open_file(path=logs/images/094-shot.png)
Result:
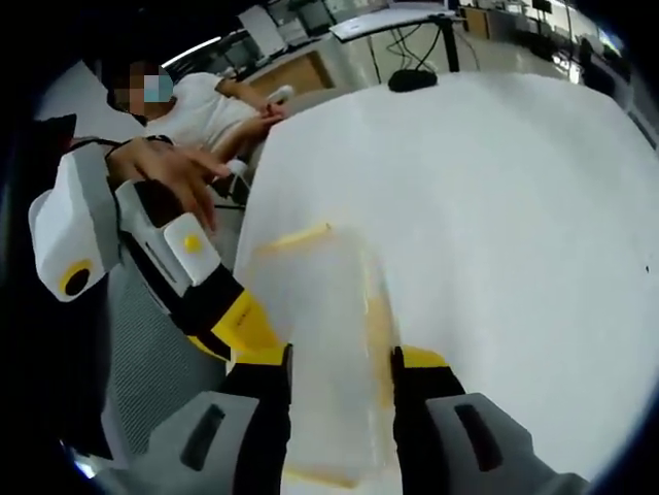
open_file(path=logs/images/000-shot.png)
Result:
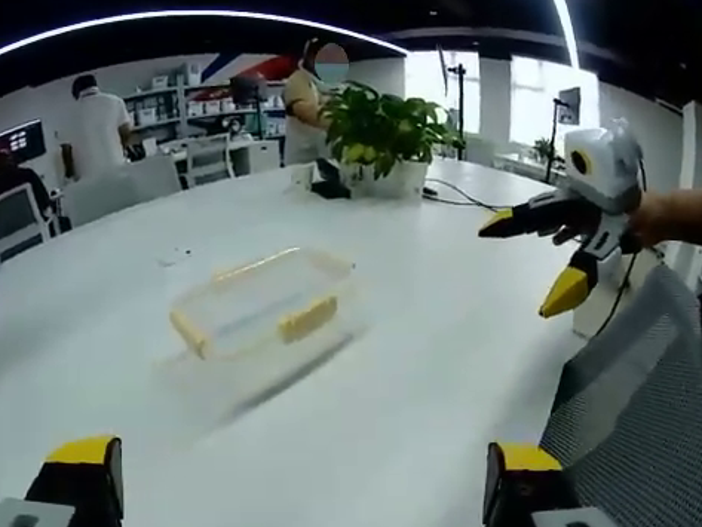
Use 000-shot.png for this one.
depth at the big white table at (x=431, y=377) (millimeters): 281
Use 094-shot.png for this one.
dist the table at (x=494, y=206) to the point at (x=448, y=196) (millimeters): 52
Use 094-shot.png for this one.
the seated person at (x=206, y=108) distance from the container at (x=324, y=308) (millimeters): 820
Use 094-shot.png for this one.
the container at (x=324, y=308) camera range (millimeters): 204
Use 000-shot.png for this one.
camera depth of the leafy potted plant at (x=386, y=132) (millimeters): 769
